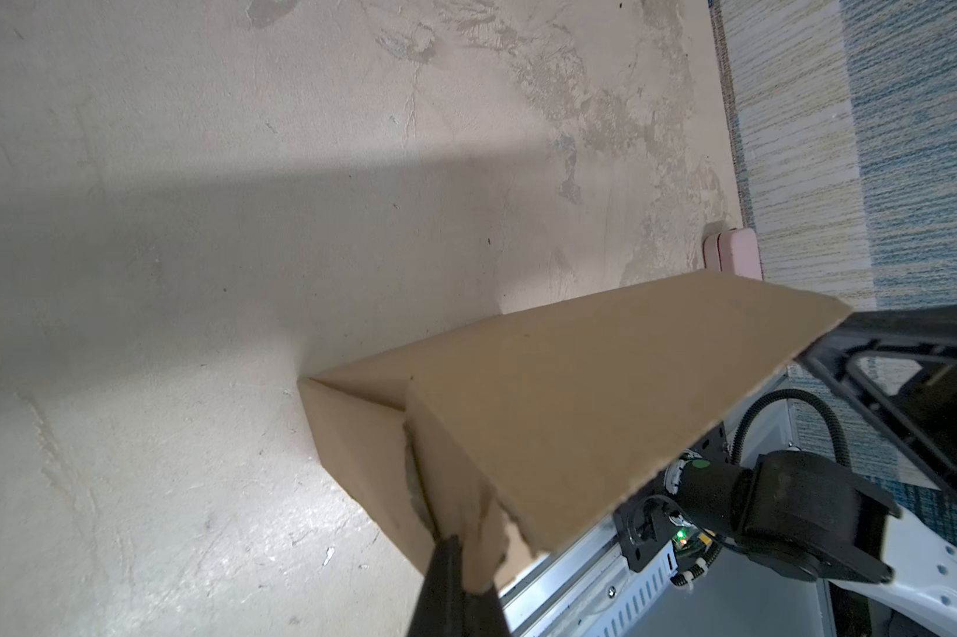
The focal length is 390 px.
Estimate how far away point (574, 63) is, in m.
0.353
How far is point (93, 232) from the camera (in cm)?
18.0
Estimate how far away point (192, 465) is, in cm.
19.7
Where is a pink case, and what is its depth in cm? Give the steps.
Location: (731, 251)
Edge pixels: (705, 260), (758, 253)
Size in pixels = sqrt((758 - 705)**2 + (260 - 253)**2) = 53 px
True size ~ 6.5 cm
Distance from the camera = focal length * true size / size in pixels = 390 * 6.5 / 53 = 47.8 cm
